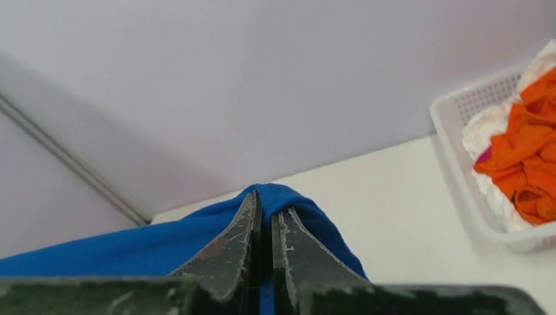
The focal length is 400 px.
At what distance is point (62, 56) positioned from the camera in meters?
0.847

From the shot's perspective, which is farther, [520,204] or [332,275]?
[520,204]

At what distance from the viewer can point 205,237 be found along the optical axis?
0.163 m

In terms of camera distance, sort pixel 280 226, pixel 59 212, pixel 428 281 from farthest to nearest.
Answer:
pixel 59 212
pixel 428 281
pixel 280 226

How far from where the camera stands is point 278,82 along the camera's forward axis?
82.7 centimetres

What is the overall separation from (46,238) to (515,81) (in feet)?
3.617

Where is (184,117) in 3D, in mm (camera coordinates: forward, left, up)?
(929, 219, 94)

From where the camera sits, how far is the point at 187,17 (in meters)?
0.749

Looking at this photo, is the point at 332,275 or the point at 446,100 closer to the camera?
the point at 332,275

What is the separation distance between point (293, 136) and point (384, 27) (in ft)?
1.072

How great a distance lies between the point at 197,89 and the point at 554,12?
2.256 ft

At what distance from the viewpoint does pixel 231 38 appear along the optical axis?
76.9 centimetres

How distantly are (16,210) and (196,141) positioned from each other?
1.472ft

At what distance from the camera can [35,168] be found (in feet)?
3.263

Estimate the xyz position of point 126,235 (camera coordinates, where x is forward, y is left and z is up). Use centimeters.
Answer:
(17.1, 6.5, -3.3)

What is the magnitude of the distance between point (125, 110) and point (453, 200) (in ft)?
2.437

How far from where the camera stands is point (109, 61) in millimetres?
843

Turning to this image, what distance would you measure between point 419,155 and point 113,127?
727 mm

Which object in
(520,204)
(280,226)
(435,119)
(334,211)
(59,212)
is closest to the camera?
(280,226)

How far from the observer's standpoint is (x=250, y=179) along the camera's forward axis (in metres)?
1.053

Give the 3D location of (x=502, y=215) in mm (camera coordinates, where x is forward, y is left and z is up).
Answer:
(594, -338, -87)

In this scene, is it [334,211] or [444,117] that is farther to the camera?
[334,211]

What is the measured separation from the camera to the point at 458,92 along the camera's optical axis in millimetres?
772
